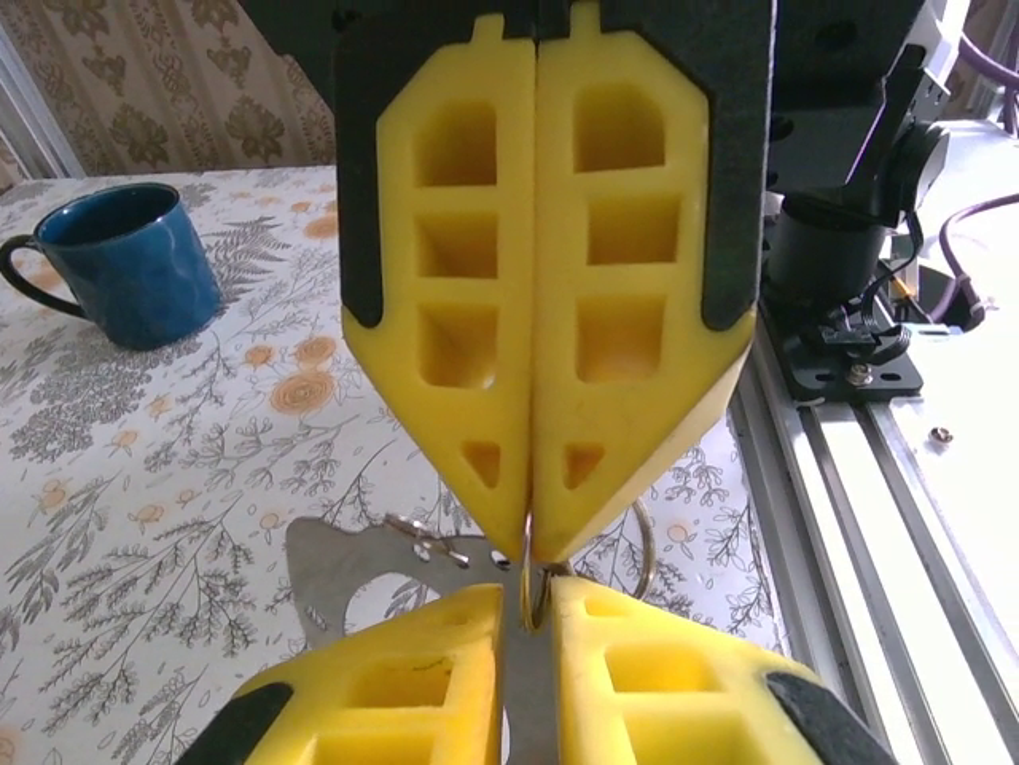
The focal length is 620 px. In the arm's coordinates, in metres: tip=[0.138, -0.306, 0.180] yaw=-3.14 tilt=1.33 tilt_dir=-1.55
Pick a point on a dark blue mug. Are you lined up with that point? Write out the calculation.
Dark blue mug: pixel (124, 247)
Going straight down, the gripper lands at: (526, 610)
Error right in the image ≈ -0.249 m
Error up in the image ≈ 0.292 m
Image right, in the arm's axes = (cos(yaw), sin(yaw)) = (cos(-3.14), sin(-3.14)) = (-1.000, -0.002)
Image up, in the arm's axes = (-sin(yaw), cos(yaw)) = (0.002, -1.000)
Move = error right × image right + error up × image up = -0.249 × (-1.000, -0.002) + 0.292 × (0.002, -1.000) = (0.250, -0.292) m
Goal = tip + move = (0.138, -0.306) + (0.250, -0.292) = (0.388, -0.598) m
Distance to move = √(0.250² + (-0.292)²) = 0.384 m
Lined up (within 0.02 m)? 0.384 ≥ 0.02, so no
